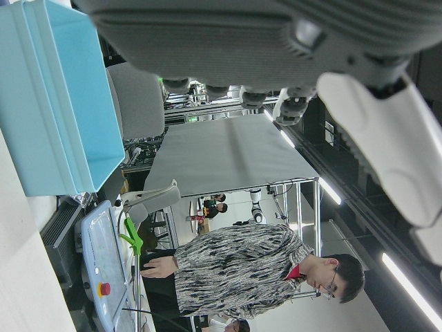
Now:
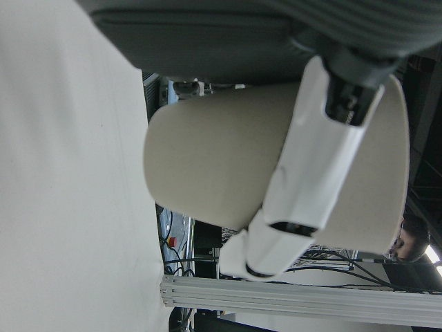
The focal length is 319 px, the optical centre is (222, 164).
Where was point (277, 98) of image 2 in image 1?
out of view
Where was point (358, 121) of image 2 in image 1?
on the gripper
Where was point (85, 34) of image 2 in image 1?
out of view
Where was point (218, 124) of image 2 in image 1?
out of view
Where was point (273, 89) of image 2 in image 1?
out of view
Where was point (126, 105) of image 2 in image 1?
[31, 296]
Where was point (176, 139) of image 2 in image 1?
out of view
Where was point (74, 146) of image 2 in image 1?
out of view
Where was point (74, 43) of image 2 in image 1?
out of view
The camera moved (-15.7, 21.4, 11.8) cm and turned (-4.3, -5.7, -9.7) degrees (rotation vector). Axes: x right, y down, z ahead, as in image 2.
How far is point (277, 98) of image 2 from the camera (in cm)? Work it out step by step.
In image 1: out of view, so can't triangulate
Depth by eye ≈ 11.6 cm
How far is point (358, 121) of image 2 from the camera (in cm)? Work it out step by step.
In image 1: it moves with the camera, so can't triangulate
Depth by eye ≈ 7.9 cm
